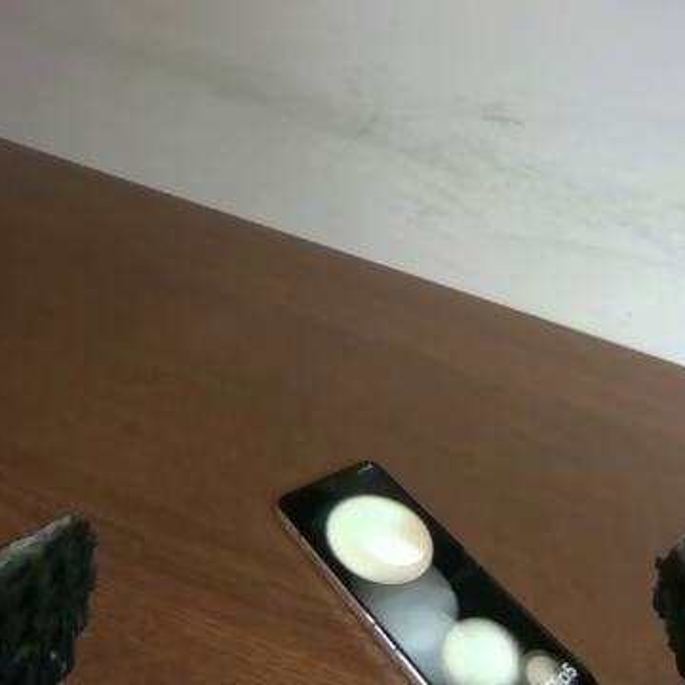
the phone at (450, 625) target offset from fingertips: right by 1.1 inches, down by 6.6 inches, forward by 5.0 inches
